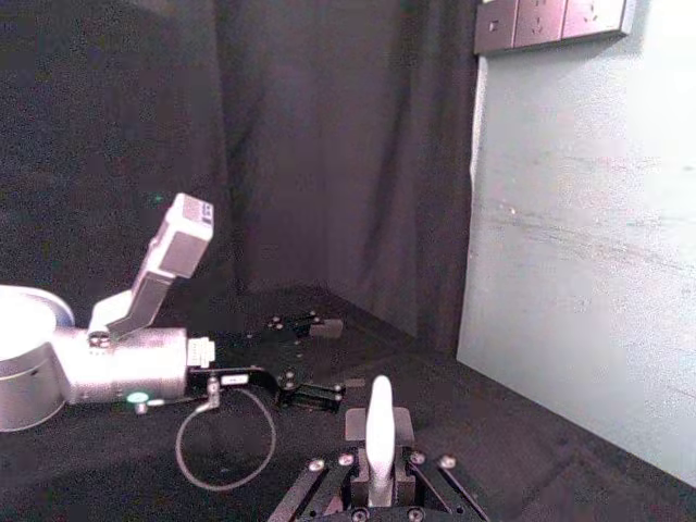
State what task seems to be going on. A gripper is holding a slender, pale object upright near another robot arm, perhaps to hand it over.
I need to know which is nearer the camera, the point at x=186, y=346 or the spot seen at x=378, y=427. The spot seen at x=378, y=427.
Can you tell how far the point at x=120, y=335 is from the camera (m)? Approximately 0.320 m.
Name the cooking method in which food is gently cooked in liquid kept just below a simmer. Poaching
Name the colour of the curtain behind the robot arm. Black or very dark grey
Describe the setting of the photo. It is a robot workspace with a dark covered surface, dark curtains and a pale wall or panel on the right.
